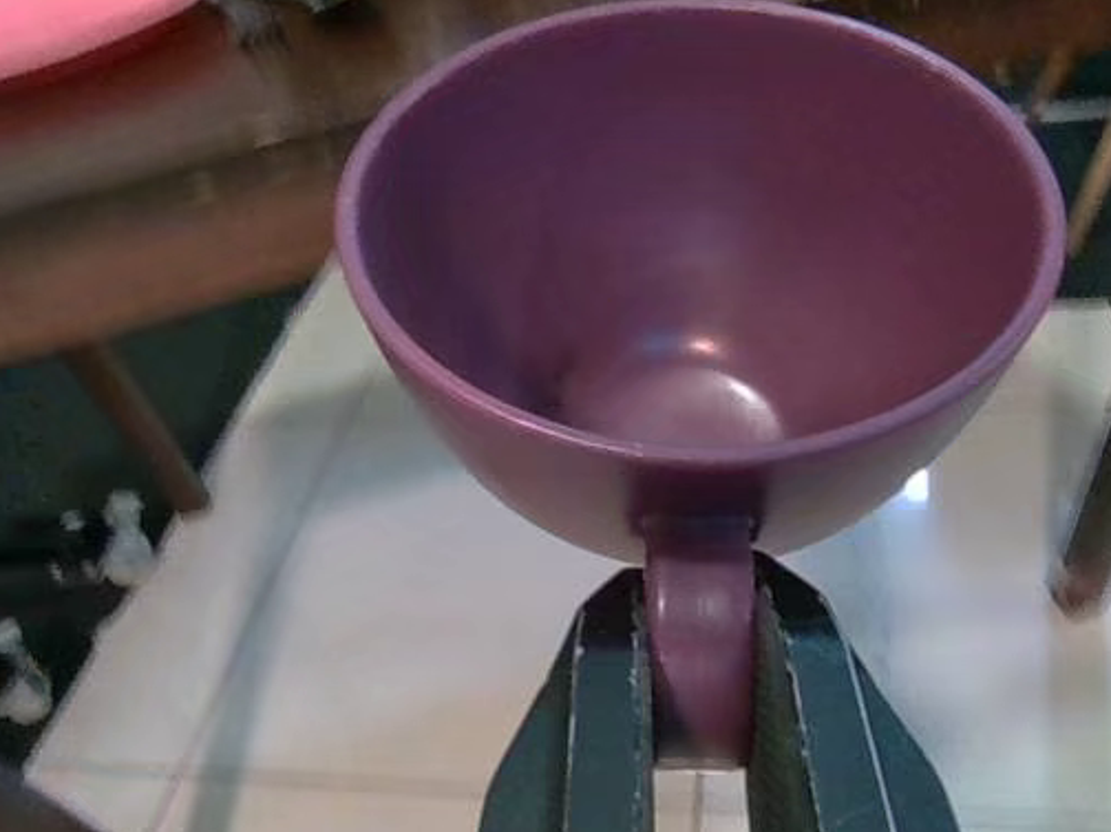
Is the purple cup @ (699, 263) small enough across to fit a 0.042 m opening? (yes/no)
no
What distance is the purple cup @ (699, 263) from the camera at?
0.164 m
